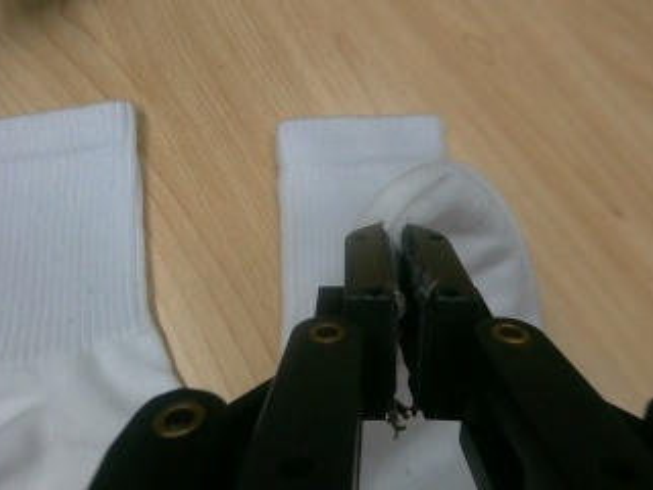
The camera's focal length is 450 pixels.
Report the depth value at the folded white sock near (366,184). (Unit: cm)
around 18.7 centimeters
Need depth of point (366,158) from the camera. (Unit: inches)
around 7.5 inches
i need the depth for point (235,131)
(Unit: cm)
around 19.5 centimeters
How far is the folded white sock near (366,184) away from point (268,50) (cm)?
around 8.2 centimeters
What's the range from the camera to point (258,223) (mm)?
around 183 millimeters
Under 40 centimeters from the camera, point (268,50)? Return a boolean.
true
